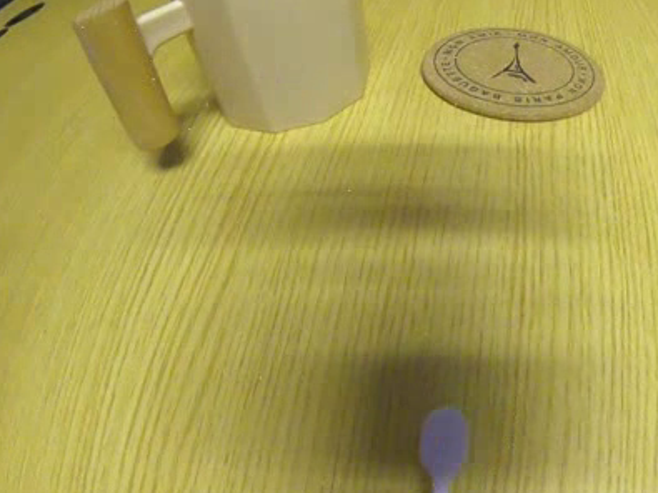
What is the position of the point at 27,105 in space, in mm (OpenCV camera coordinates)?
(-221, -128, 337)

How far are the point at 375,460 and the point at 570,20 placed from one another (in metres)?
0.304

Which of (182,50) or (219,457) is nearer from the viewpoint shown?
(219,457)

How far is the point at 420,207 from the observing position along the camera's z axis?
205 mm

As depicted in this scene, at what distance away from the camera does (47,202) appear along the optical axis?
258mm

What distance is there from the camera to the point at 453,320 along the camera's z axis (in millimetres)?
172

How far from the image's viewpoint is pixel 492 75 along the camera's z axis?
0.248m

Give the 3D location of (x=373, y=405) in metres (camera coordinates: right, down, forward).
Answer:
(0.014, 0.056, 0.160)

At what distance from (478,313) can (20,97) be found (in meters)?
0.378

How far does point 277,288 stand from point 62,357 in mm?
96

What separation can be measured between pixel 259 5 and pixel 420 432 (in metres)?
0.187

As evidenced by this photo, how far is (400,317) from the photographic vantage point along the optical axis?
6.97 inches

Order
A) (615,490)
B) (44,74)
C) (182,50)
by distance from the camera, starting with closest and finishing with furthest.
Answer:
1. (615,490)
2. (182,50)
3. (44,74)

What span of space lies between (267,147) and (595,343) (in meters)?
0.169

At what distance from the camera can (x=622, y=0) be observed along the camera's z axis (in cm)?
30.2

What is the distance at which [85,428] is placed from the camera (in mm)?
175

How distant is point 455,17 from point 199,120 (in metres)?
0.165

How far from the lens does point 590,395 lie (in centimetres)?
14.7

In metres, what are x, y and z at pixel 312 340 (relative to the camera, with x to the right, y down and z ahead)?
(-0.006, 0.036, 0.178)

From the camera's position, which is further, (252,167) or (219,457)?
(252,167)

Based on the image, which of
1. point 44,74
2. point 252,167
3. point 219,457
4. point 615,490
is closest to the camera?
point 615,490

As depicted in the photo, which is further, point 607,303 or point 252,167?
point 252,167

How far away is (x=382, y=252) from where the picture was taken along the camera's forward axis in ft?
0.640
